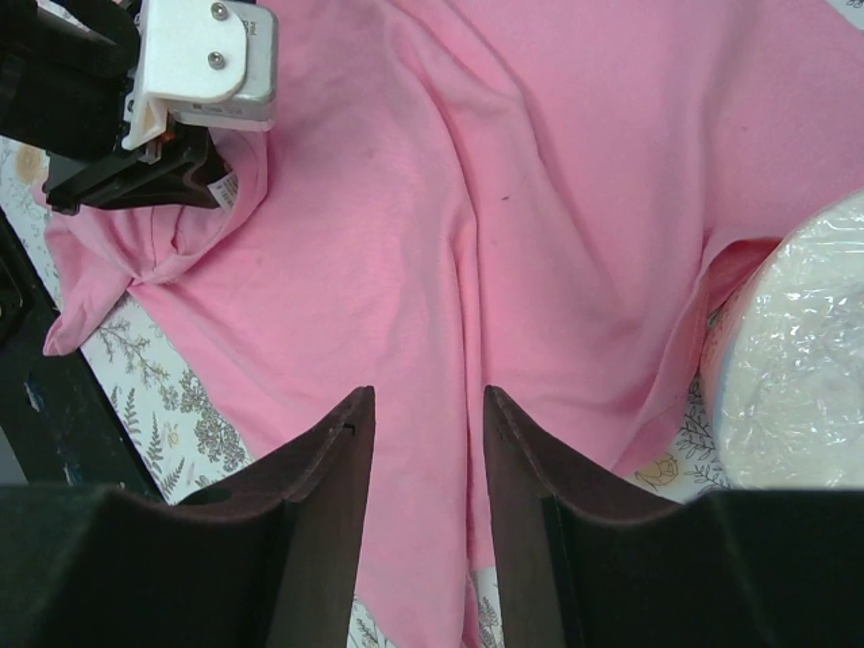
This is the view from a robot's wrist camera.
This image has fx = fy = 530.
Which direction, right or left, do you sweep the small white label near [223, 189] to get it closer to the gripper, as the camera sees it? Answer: Right.
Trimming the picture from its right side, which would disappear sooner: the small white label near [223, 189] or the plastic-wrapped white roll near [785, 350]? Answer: The plastic-wrapped white roll.
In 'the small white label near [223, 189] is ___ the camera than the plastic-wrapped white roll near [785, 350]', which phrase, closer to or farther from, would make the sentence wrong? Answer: Closer to.
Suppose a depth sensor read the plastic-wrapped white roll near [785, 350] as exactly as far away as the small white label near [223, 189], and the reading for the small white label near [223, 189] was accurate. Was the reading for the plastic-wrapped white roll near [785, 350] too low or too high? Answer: Too high.
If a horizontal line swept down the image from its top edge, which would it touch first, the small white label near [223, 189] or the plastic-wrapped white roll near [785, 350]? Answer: The small white label.
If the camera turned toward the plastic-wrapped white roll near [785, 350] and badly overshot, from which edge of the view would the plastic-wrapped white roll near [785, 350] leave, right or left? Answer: Left.
